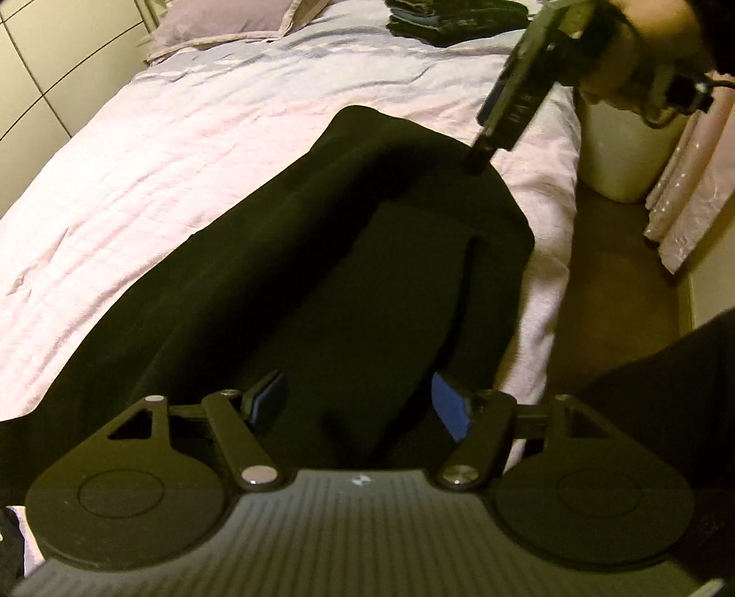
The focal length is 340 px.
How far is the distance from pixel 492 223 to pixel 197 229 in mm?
341

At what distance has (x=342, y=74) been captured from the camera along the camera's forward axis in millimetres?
551

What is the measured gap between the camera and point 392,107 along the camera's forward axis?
0.467 m

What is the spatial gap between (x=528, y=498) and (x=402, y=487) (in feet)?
0.083

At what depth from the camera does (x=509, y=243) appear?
286 millimetres

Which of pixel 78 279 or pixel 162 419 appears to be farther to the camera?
pixel 78 279

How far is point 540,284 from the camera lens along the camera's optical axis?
11.17 inches

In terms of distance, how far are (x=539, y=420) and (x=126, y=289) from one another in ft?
1.478

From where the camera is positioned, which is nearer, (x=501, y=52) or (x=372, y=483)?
(x=372, y=483)

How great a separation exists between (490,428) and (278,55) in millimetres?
950

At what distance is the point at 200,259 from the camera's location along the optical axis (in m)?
0.332

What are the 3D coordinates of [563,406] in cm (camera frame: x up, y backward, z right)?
(-2.7, -8.9, 6.1)

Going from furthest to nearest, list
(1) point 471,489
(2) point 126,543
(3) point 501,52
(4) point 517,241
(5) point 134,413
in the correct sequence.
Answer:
(3) point 501,52 → (4) point 517,241 → (5) point 134,413 → (1) point 471,489 → (2) point 126,543

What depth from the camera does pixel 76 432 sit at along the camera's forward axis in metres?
0.246

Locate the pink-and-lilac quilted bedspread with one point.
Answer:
(193, 152)

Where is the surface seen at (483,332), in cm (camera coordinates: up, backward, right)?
(-1.2, -25.3, 9.2)

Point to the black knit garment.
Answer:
[321,285]

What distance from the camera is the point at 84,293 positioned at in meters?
0.377

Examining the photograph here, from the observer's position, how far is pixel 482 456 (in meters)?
0.071
